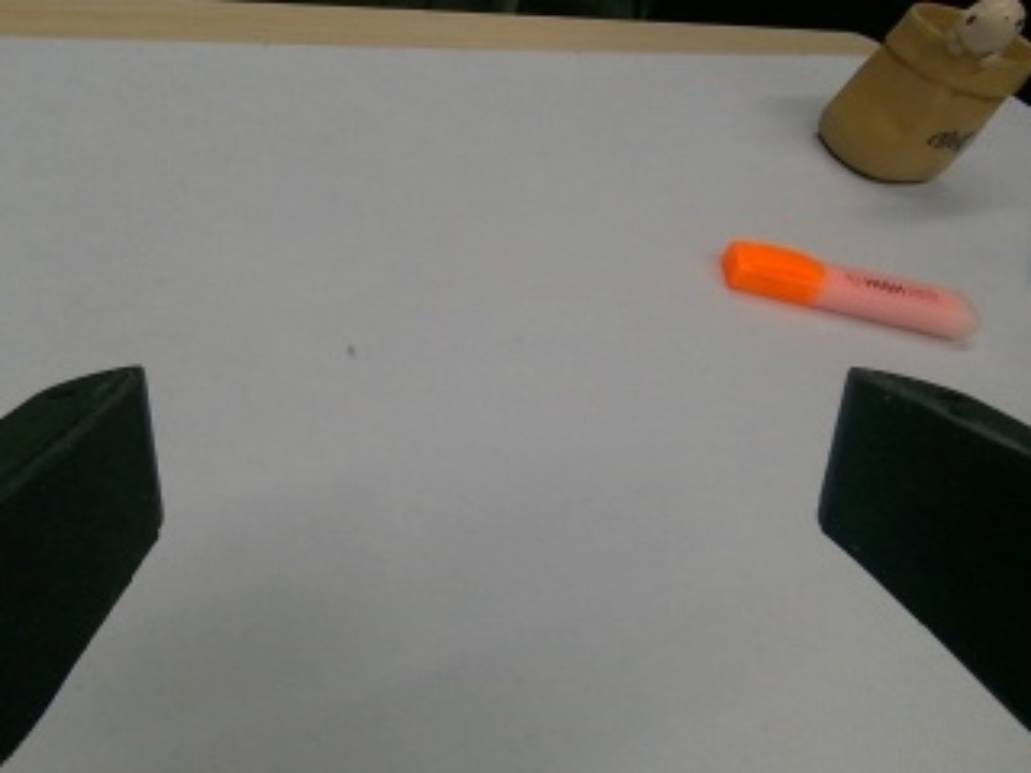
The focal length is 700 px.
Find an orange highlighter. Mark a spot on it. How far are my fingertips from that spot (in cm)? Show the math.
Where the fingertips would meet: pixel (507, 399), depth ≈ 11.2 cm
Orange highlighter: pixel (774, 272), depth ≈ 31.3 cm
Ahead = object depth - fingertip depth = 31.3 - 11.2 = 20.1 cm
Right of the fingertips ≈ 13.8 cm
Down from the fingertips ≈ -5.4 cm
Total distance = √(ahead² + right² + down²) = √(20.1² + 13.8² + (-5.4)²) = 25.0 cm
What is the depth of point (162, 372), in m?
0.226
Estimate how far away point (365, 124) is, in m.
0.345
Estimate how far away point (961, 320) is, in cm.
32.0
